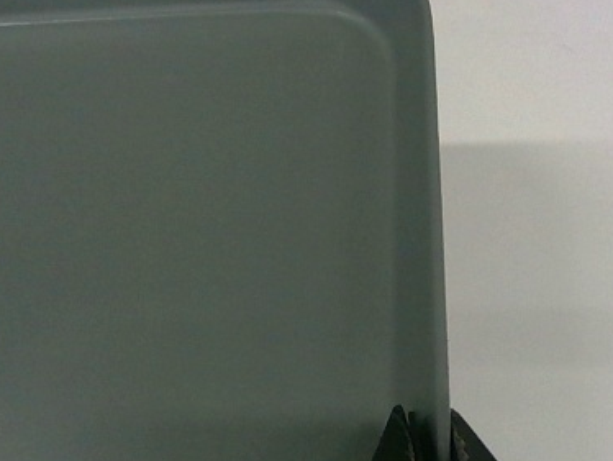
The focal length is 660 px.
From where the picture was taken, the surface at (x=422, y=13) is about 5.5 inches away.
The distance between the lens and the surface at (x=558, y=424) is 6.8 inches.
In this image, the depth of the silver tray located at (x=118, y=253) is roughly 5.2 inches.
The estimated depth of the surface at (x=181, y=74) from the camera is 6.3 inches.
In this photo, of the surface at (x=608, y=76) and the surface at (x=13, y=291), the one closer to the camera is the surface at (x=13, y=291).
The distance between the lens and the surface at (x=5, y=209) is 5.6 inches.
